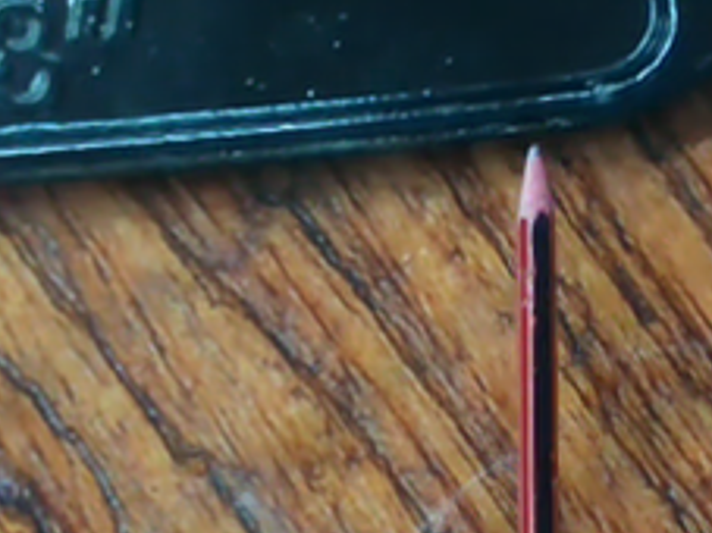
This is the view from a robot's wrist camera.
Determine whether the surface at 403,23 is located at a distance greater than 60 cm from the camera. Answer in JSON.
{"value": false}
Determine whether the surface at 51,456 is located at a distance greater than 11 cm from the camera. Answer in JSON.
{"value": true}
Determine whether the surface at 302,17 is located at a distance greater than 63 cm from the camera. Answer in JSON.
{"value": false}
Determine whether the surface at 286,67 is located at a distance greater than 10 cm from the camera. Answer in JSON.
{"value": true}
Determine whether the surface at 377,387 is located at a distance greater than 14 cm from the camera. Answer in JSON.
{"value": true}
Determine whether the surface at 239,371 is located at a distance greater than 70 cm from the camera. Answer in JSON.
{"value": false}
